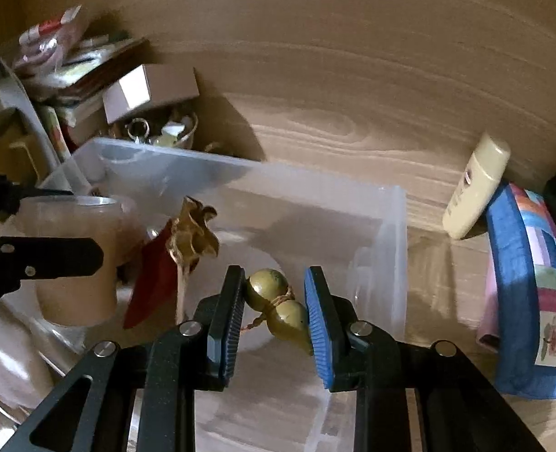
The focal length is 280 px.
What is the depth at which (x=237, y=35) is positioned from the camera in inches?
8.31

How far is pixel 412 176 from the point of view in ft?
0.83

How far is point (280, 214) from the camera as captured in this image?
204mm

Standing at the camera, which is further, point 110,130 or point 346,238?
point 110,130

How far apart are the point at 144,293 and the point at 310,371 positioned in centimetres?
10.9

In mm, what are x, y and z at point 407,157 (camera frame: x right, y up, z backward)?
(124, 63, -243)

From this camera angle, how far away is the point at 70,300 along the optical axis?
11.1 cm

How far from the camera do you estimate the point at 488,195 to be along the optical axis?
0.18m

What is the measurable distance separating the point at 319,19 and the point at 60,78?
237 millimetres

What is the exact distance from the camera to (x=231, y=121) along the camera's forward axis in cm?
28.0

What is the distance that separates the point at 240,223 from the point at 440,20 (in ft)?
0.77

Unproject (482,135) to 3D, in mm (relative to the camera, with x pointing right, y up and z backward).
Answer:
(173, 72, -182)

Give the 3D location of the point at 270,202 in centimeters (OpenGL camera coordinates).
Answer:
(-0.5, 1.6, -19.7)

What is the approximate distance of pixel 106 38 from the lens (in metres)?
0.21

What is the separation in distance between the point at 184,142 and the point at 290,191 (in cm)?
12.3

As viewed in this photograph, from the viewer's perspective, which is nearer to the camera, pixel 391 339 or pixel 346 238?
pixel 391 339

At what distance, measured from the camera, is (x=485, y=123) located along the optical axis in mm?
188

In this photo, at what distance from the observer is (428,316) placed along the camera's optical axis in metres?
0.18

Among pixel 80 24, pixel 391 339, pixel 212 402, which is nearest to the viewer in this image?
pixel 391 339

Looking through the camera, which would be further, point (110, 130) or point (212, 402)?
point (110, 130)

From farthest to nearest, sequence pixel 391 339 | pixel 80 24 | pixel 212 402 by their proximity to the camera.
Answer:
pixel 80 24, pixel 212 402, pixel 391 339

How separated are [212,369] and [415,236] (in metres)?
0.22

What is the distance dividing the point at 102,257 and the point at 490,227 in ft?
0.90
